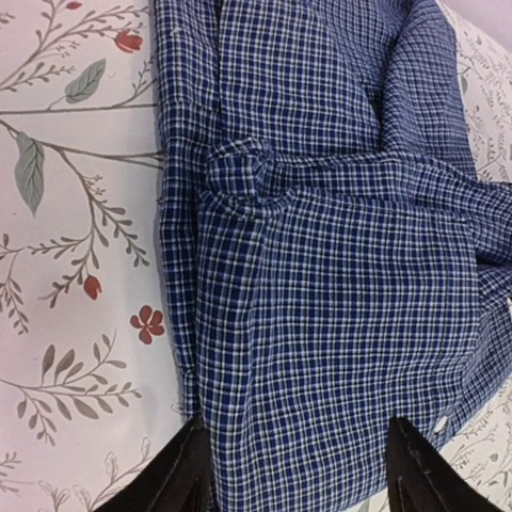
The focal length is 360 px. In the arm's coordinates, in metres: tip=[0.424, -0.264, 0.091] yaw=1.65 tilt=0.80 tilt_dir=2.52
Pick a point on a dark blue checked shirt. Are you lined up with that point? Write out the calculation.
Dark blue checked shirt: at (345, 264)
Where the gripper would land if lowered straight down: (226, 394)
Offset right in the picture ≈ 0.066 m
Offset up in the picture ≈ 0.057 m
Picture right, in the arm's axes = (cos(yaw), sin(yaw)) = (cos(1.65), sin(1.65)) = (-0.079, 0.997)
Picture up, in the arm's axes = (-sin(yaw), cos(yaw)) = (-0.997, -0.079)
Move = offset right × picture right + offset up × picture up = 0.066 × (-0.079, 0.997) + 0.057 × (-0.997, -0.079) = (-0.062, 0.061) m
New position = tip + move = (0.424, -0.264) + (-0.062, 0.061) = (0.362, -0.203) m
Length of the move = √((-0.062)² + 0.061²) = 0.087 m
Lined up (within 0.02 m)? 0.087 ≥ 0.02, so no
